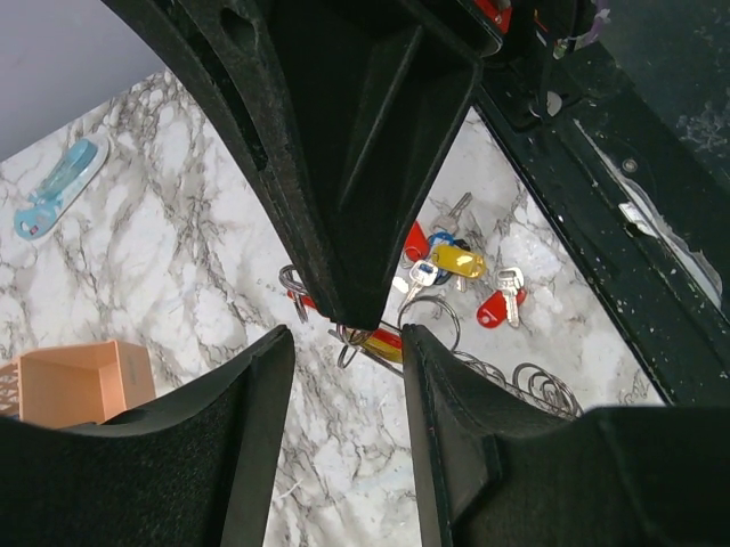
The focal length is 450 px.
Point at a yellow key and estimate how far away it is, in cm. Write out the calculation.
Location: (457, 261)
Edges: (433, 252), (485, 271)
Span in the image = √((485 - 433)² + (271 - 252)²) = 55 px
Physical span ≈ 4.9 cm
Distance from the camera = focal length · physical span / span in the image = 450 · 4.9 / 55 = 40.1 cm
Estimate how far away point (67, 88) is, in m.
0.617
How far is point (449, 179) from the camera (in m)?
0.434
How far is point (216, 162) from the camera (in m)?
0.526
